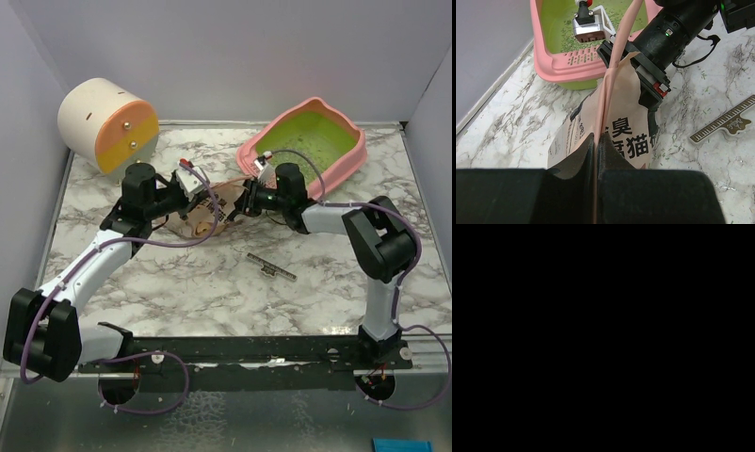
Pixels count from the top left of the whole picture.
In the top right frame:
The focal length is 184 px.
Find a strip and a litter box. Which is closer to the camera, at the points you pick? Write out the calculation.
Strip: at (729, 122), depth: about 31.1 cm
Litter box: at (556, 70), depth: about 34.3 cm
Comparison: 31.1 < 34.3
Closer: strip
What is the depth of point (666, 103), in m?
0.367
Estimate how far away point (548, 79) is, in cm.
35.1
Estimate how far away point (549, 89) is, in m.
0.451
